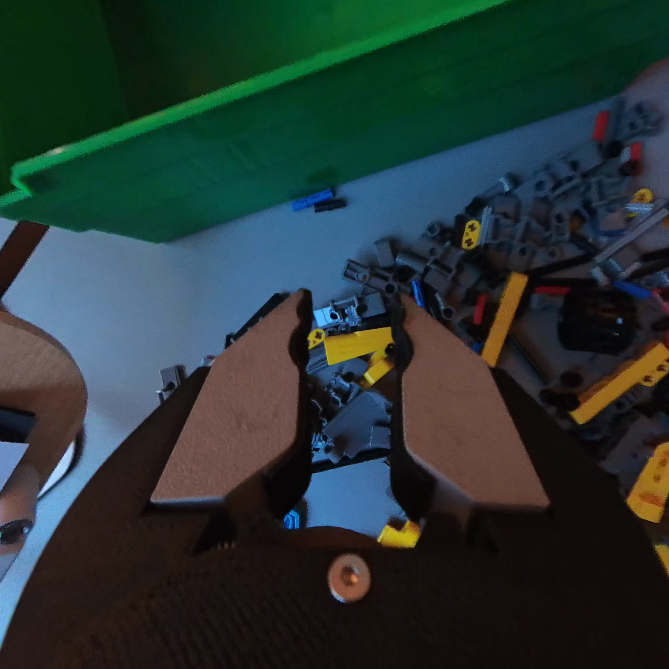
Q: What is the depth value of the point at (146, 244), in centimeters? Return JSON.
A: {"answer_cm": 22.1}
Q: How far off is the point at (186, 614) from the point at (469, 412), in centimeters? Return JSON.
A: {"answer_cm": 6.2}
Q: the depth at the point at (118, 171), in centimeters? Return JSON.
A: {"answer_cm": 12.6}
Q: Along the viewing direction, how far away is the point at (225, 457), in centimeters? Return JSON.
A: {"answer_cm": 7.2}
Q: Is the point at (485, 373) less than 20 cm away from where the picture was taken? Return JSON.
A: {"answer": true}
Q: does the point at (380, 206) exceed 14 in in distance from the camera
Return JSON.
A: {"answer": false}
